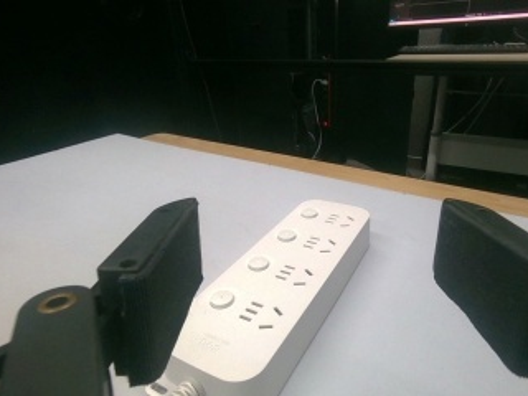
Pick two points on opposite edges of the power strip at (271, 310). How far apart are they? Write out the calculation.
Real size ≈ 7.7 cm
Endpoints: (217, 278), (315, 337)
Apparent size = √((315 − 217)² + (337 − 278)²) = 114 px
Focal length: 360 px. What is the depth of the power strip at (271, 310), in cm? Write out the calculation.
Distance from the camera = focal length × real size / apparent size = 360 × 7.7 / 114 = 24.3 cm
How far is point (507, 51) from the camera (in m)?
1.26
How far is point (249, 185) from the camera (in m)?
0.48
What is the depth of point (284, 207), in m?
0.42
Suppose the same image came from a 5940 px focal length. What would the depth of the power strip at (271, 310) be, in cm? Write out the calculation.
Distance from the camera = focal length × real size / apparent size = 5940 × 7.7 / 114 = 401.2 cm
